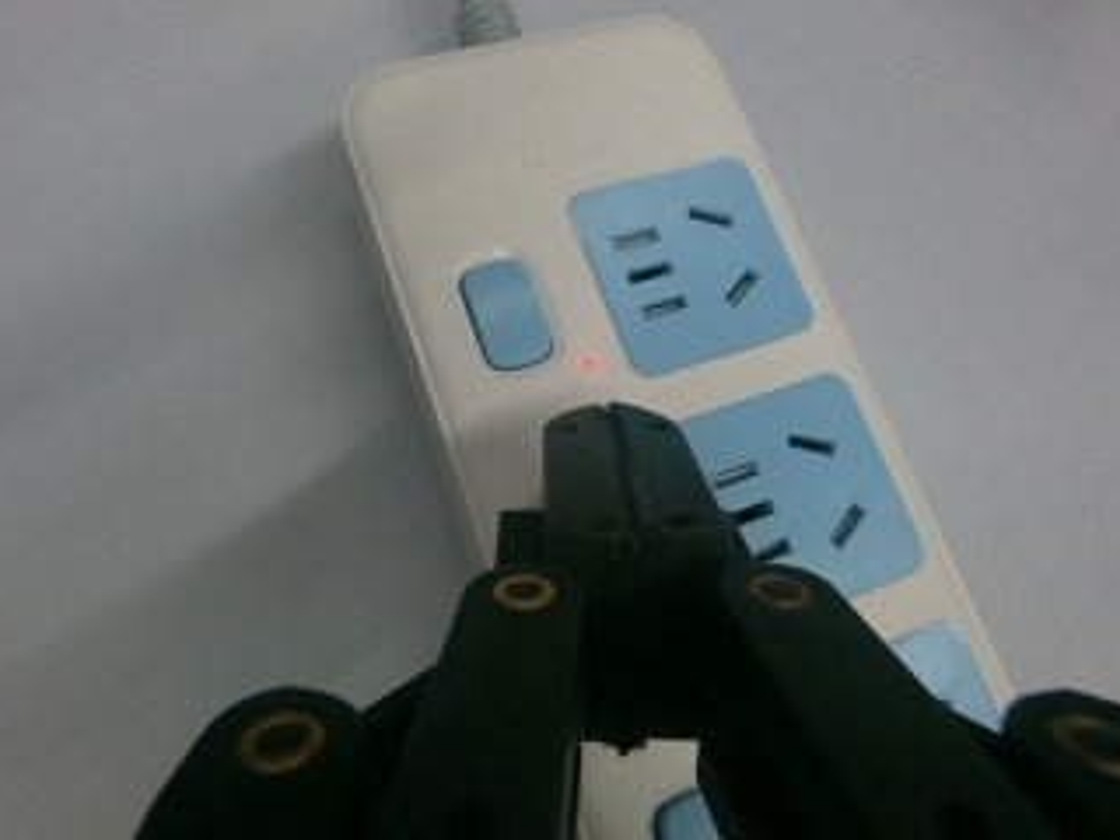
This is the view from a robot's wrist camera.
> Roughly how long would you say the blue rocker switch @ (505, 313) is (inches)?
0.7 inches.
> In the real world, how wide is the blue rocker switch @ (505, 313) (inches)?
0.5 inches.
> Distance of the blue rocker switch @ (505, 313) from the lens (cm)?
12.0 centimeters.
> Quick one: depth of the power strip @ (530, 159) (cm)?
12.8 centimeters.
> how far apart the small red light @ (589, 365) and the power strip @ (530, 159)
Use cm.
3.8 centimeters.
